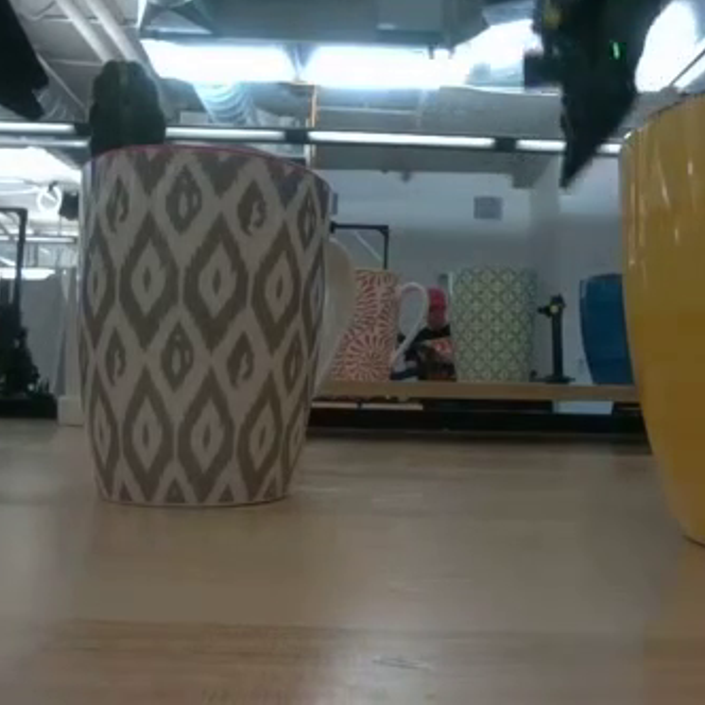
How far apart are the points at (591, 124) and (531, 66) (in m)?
0.082
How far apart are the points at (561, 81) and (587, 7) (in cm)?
7.9
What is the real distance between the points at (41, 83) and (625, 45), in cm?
51.9
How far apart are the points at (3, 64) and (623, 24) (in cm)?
53.9
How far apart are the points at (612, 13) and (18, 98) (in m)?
0.532
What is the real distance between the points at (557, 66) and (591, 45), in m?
0.043
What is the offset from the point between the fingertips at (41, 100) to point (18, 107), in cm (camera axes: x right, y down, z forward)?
-2.3, 0.0, 1.4
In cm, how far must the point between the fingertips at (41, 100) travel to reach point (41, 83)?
2.7
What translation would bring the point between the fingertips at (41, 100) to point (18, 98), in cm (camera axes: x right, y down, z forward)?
-2.3, -0.6, 1.5
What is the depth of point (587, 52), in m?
0.674
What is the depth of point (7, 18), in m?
0.426
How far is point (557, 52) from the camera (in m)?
0.665
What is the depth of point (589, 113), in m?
0.657
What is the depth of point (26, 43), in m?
0.434
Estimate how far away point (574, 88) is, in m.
0.617
